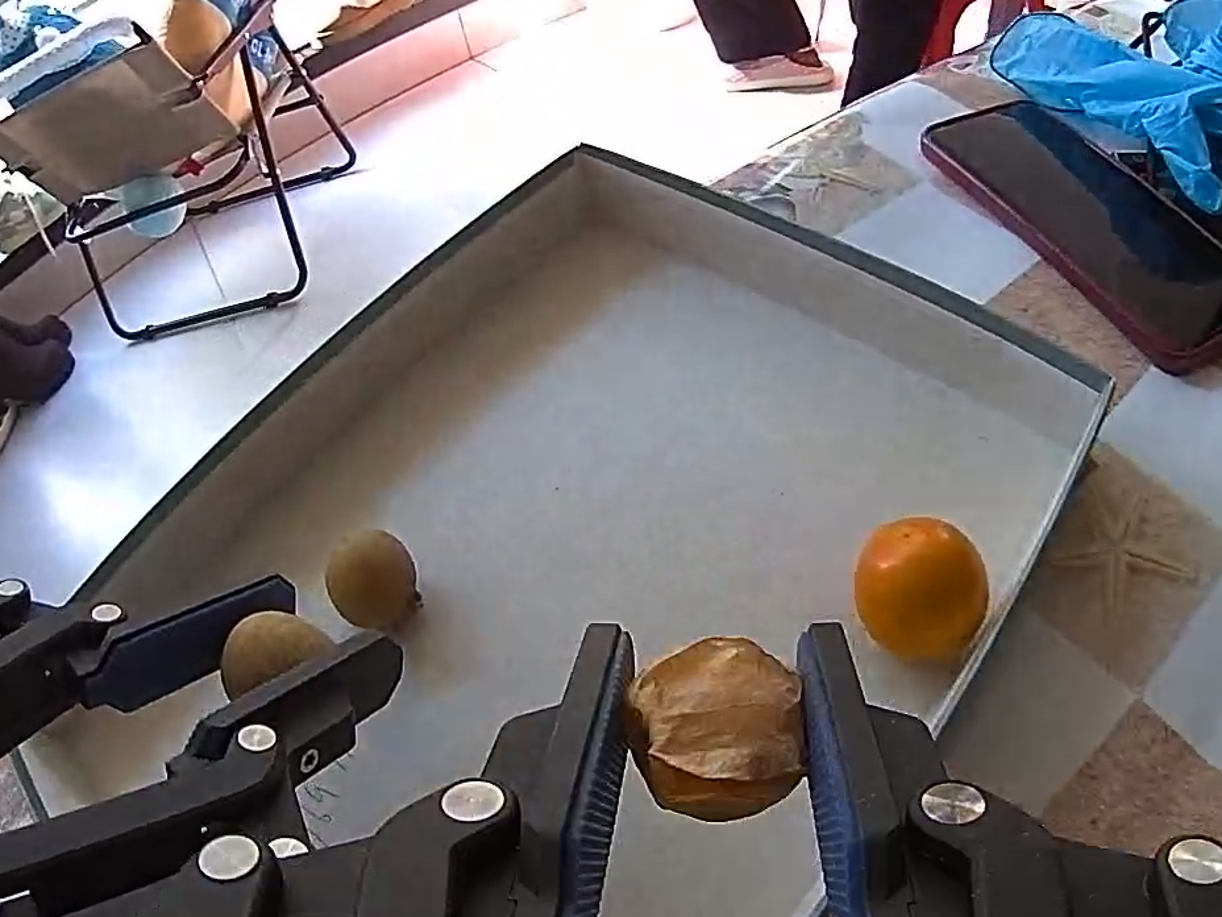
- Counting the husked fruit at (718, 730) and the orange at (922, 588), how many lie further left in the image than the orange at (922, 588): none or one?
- One
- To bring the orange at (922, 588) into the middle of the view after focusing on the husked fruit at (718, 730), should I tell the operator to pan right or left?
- Right
